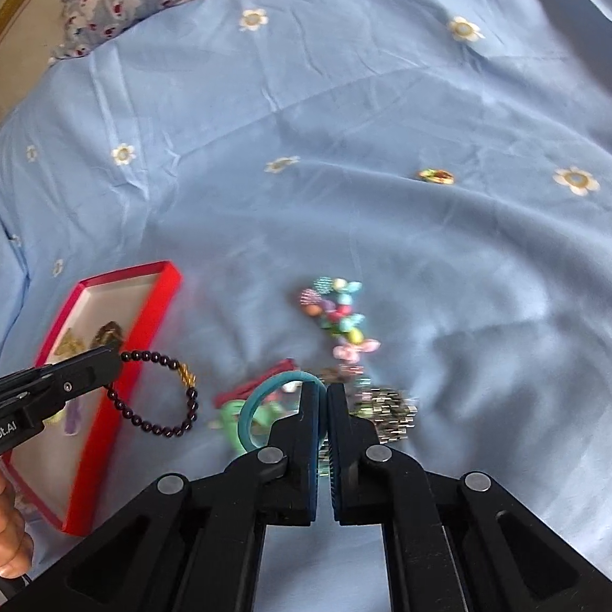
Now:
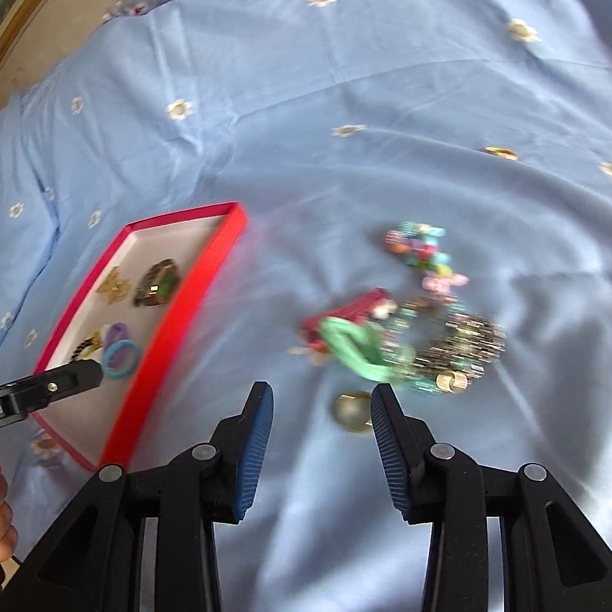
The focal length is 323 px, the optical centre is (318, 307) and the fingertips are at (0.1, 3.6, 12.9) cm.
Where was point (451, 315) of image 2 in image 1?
[358, 389]
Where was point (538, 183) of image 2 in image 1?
[473, 211]
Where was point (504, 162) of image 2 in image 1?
[436, 189]
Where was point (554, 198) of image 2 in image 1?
[490, 229]
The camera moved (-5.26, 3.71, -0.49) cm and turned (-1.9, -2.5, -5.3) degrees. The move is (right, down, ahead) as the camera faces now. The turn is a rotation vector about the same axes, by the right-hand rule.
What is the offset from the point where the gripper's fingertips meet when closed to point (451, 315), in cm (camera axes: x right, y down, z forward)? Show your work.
Match in image 1: (358, 389)
Lens distortion: too large to triangulate
Estimated depth ≈ 18.0 cm
Right of the camera ≈ 7.9 cm
Down from the camera ≈ 0.5 cm
Offset = (right, down, depth) - fingertips = (7.9, 0.5, 18.0) - (0.1, 3.6, 12.9) = (7.8, -3.1, 5.1) cm
Between the fingers? no
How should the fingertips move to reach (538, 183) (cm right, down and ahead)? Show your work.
Match in image 1: (473, 211)
Lens distortion: too large to triangulate
Estimated depth ≈ 20.2 cm
Right of the camera ≈ 17.8 cm
Down from the camera ≈ -10.0 cm
Offset = (right, down, depth) - fingertips = (17.8, -10.0, 20.2) - (0.1, 3.6, 12.9) = (17.7, -13.6, 7.3) cm
Between the fingers? no
